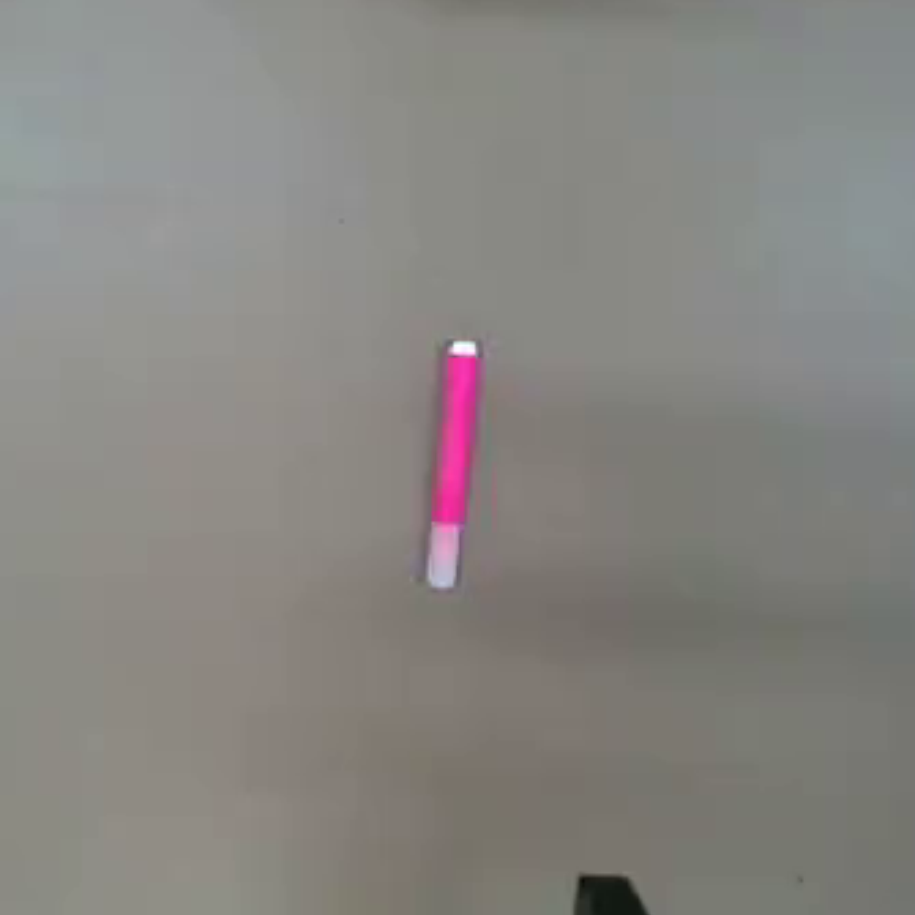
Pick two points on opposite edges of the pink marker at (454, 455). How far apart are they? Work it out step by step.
Real size ≈ 13.4 cm
Opposite edges: (441, 589), (466, 341)
Apparent size = √((466 - 441)² + (589 - 341)²) = 249 px
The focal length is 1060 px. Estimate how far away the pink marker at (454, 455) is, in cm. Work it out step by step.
Distance from the camera = focal length · real size / apparent size = 1060 · 13.4 / 249 = 57.0 cm
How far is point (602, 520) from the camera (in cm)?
58.1
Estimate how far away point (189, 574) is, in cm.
59.5
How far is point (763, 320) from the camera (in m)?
0.552
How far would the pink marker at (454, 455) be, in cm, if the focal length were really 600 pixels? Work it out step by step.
Distance from the camera = focal length · real size / apparent size = 600 · 13.4 / 249 = 32.3 cm
